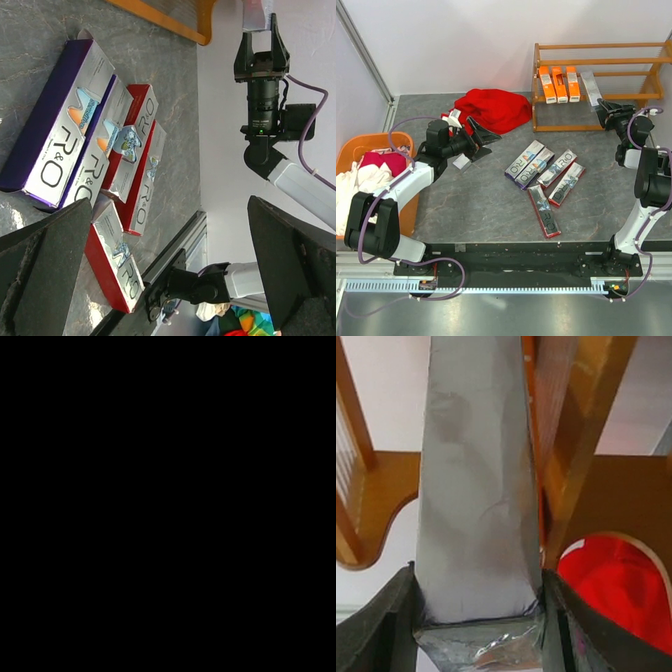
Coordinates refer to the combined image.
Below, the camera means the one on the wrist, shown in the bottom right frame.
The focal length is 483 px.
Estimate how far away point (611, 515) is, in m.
0.399
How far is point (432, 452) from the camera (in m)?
0.156
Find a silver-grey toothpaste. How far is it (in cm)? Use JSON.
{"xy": [475, 459], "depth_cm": 15.3}
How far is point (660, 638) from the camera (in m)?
0.451
